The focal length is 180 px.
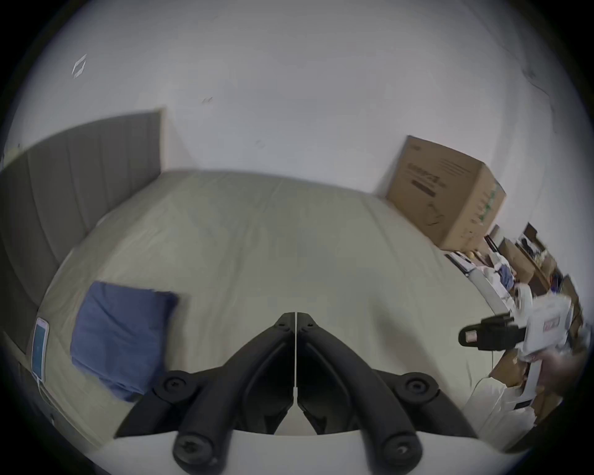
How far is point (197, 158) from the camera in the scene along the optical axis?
0.82m

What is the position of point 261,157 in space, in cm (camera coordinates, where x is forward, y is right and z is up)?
(90.3, -20.1, 45.1)

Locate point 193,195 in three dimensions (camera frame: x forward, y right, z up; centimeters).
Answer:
(53.9, -36.5, 14.9)

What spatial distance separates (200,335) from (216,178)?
2.172 feet

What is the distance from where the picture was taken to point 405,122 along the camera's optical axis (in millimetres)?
849

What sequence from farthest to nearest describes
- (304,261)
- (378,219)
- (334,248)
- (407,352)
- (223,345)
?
(378,219), (334,248), (304,261), (407,352), (223,345)

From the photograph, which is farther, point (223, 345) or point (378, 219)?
point (378, 219)

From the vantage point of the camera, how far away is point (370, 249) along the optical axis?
20.58 inches

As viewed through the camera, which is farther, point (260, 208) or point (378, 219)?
point (378, 219)

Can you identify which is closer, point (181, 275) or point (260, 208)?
point (181, 275)

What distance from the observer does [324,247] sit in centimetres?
47.4

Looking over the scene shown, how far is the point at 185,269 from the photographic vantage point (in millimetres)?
306

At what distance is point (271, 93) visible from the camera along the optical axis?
0.69 m

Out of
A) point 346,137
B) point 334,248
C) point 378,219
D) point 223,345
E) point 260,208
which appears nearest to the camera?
point 223,345

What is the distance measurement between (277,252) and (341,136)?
84.3 centimetres

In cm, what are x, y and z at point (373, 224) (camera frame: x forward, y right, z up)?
(68.1, 31.4, 5.8)

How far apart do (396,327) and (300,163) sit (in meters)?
0.93

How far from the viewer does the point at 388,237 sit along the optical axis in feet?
2.03

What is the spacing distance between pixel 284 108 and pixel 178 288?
36.27 inches

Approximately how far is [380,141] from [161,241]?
1214mm

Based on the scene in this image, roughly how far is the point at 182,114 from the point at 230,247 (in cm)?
86.1

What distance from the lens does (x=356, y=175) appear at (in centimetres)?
106.3

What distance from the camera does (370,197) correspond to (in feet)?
3.30
